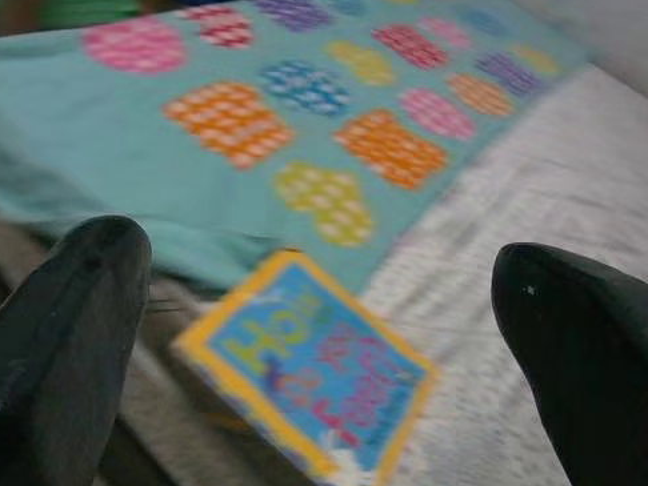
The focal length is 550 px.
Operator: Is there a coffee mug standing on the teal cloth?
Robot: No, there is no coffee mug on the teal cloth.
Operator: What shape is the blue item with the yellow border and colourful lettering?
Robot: Rectangular
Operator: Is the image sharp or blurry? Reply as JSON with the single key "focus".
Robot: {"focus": "blurry"}
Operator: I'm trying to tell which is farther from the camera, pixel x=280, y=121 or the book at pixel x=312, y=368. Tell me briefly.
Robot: Pixel x=280, y=121 sits farther back.
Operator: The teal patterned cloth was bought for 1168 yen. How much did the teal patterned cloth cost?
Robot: The teal patterned cloth cost 1168 yen.
